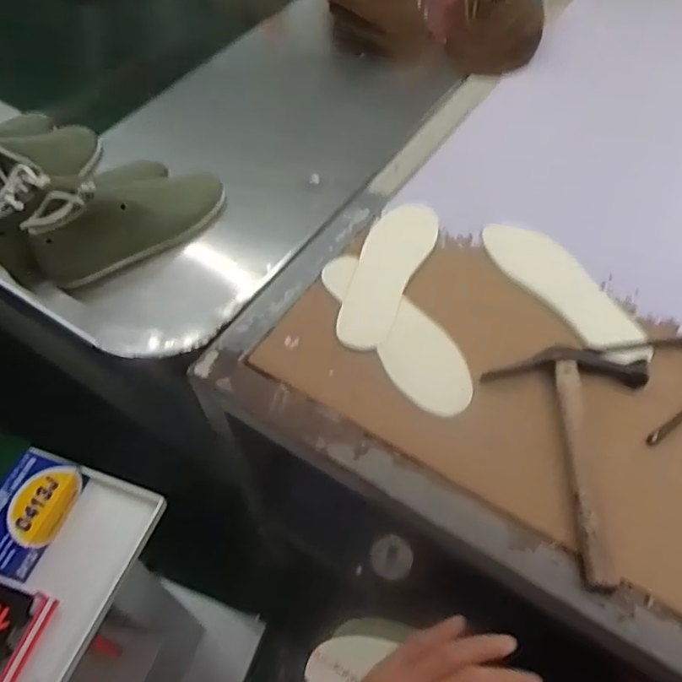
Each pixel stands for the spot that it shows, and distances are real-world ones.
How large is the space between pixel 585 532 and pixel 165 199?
57.4 cm

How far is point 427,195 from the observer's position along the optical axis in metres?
0.927

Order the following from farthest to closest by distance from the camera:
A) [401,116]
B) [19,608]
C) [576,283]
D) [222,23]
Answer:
1. [222,23]
2. [401,116]
3. [576,283]
4. [19,608]

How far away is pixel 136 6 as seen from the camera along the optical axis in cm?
134.2

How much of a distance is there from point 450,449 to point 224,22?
4.162ft

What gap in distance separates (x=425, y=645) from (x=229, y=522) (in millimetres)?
707

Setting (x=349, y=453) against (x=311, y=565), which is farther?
(x=311, y=565)

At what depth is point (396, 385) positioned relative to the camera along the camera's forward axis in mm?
581

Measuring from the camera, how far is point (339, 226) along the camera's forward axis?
0.723 m

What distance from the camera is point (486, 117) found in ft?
2.994

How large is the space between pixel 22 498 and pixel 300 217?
463mm

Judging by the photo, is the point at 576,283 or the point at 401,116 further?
the point at 401,116

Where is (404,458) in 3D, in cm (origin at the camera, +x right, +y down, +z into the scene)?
(6.0, 11.1, 54.3)

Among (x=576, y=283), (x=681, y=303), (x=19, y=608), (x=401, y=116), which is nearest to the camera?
(x=19, y=608)

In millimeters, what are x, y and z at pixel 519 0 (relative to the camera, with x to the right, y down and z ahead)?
(284, -542, 921)

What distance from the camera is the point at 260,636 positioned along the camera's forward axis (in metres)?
1.023

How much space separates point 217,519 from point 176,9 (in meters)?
1.160

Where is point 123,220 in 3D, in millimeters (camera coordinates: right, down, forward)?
(-254, -141, 677)

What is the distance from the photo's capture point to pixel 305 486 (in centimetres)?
101.7

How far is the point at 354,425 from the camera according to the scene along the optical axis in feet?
1.833

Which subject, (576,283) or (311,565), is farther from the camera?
(311,565)

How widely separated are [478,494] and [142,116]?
0.742 meters

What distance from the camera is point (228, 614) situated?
1.048m
